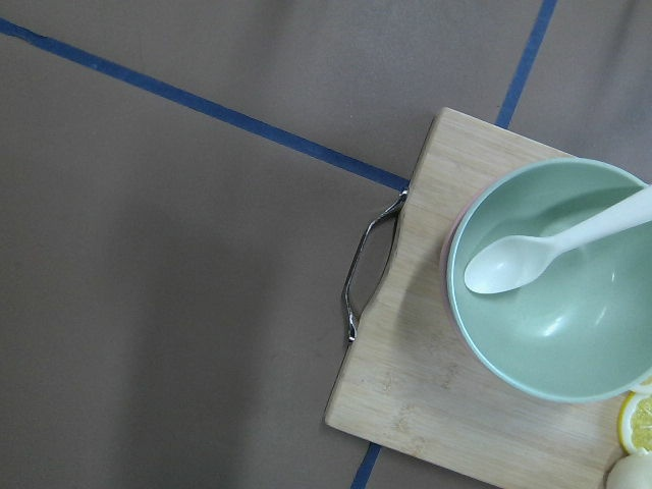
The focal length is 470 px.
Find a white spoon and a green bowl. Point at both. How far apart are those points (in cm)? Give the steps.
White spoon: pixel (512, 262), depth ≈ 29.8 cm
Green bowl: pixel (566, 336), depth ≈ 30.2 cm
Difference in the image plane ≈ 6.0 cm
Depth difference = 30.2 - 29.8 = 0.4 cm
Distance = √(difference in the image plane² + depth difference²) = √(6.0² + 0.4²) = 6.0 cm
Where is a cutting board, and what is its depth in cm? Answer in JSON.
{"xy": [413, 392], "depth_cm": 33.2}
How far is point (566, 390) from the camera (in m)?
0.265
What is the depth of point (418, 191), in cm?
32.9
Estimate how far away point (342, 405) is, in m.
0.331
